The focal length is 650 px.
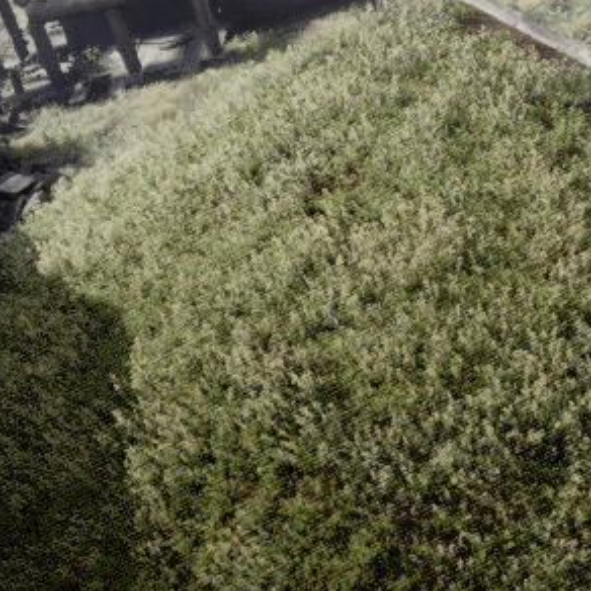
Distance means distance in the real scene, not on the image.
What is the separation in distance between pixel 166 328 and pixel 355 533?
2.00 meters

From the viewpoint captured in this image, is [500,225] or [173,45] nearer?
[500,225]

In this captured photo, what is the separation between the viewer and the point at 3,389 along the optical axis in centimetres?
481

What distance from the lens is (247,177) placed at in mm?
5285

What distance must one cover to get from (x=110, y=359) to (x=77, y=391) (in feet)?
1.09

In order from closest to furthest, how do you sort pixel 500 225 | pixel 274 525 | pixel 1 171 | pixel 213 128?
pixel 274 525
pixel 500 225
pixel 213 128
pixel 1 171

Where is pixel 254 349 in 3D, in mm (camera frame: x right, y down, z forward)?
(-281, 343, 4180)

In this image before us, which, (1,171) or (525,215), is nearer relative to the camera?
(525,215)

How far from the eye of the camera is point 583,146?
4653mm

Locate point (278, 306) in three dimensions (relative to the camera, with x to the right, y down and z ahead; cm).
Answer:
(-13, 7, 426)

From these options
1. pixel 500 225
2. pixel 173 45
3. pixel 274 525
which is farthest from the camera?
pixel 173 45

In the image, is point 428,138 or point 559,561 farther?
point 428,138

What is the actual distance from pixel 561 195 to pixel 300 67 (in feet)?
10.2

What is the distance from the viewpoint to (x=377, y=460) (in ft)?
11.5

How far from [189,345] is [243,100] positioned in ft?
9.82

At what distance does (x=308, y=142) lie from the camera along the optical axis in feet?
17.2

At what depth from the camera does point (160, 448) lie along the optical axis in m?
3.76

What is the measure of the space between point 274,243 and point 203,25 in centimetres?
1289

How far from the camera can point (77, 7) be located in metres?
15.6

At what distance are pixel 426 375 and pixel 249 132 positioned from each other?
319cm

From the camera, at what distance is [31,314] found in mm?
5125

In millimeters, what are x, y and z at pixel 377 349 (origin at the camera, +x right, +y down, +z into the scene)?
(448, 299, 3710)

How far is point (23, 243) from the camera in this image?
6.36 m
